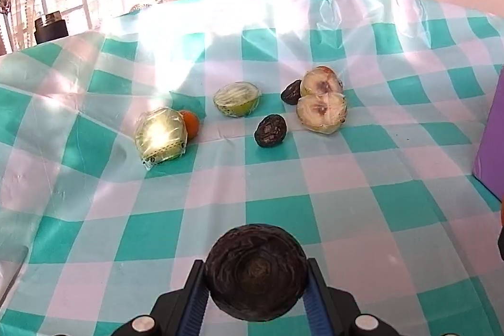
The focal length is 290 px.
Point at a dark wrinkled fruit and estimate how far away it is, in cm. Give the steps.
Location: (257, 271)
Opposite edges: (205, 273), (308, 273)
Size in the image = 308 - 205 = 103 px
Real size: about 3.9 cm
Distance from the camera = focal length * real size / size in the image = 290 * 3.9 / 103 = 11.0 cm
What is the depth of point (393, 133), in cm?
32.0
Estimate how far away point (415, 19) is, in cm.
39.0
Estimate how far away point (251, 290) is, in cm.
10.3
